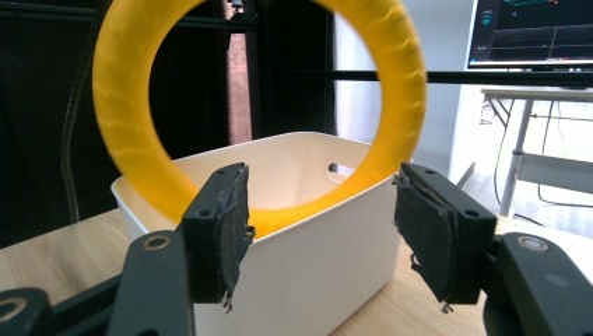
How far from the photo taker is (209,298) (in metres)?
0.077

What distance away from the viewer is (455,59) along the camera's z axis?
57.64 inches

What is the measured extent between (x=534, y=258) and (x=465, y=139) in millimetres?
1945

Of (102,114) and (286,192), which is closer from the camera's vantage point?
(102,114)

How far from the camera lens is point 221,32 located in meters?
1.419

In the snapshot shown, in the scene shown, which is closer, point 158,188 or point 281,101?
point 158,188

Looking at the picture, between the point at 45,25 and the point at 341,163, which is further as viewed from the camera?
the point at 45,25

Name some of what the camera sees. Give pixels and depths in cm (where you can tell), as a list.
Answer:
- bin [308,268]: 22.8 cm
- ring [132,140]
- monitor [532,31]: 129.1 cm

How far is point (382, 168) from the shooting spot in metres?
0.277

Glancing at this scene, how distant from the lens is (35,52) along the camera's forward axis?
0.954 meters

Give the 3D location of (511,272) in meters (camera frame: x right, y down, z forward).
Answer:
(0.043, 0.021, 0.060)

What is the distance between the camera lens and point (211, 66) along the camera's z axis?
1430mm

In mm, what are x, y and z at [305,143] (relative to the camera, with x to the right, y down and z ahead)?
(15, -35, 421)

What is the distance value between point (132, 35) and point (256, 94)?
1.431 meters

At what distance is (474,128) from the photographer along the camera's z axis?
1907 millimetres

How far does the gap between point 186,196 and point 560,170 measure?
56.51 inches

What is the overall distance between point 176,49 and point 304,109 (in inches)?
25.91

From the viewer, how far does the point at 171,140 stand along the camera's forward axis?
4.463ft
